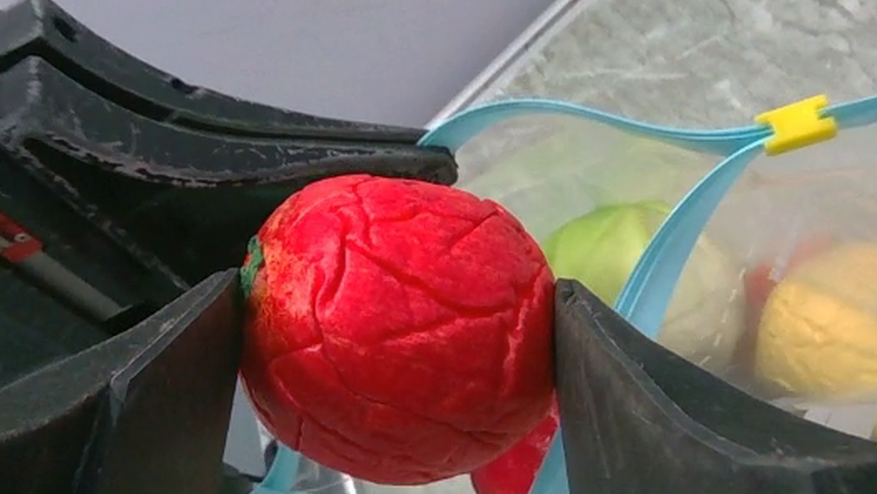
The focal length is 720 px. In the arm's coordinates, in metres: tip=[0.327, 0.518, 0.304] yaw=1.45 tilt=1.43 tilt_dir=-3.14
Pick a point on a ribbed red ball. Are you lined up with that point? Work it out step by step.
Ribbed red ball: at (396, 273)
Where the gripper would land, going straight down: (398, 290)
Error right in the picture ≈ 0.015 m
Error up in the picture ≈ -0.005 m, ignoring height (the point only appears above the landing spot because of the viewpoint)
Picture right, in the arm's axes = (cos(yaw), sin(yaw)) = (cos(1.45), sin(1.45)) = (0.121, 0.993)
Picture up, in the arm's axes = (-sin(yaw), cos(yaw)) = (-0.993, 0.121)
Move = error right × picture right + error up × picture up = 0.015 × (0.121, 0.993) + (-0.005) × (-0.993, 0.121) = (0.007, 0.014) m
New position = tip + move = (0.327, 0.518) + (0.007, 0.014) = (0.334, 0.532) m
Distance to move = √(0.007² + 0.014²) = 0.016 m
Lined up (within 0.02 m)? 0.016 < 0.02, so yes
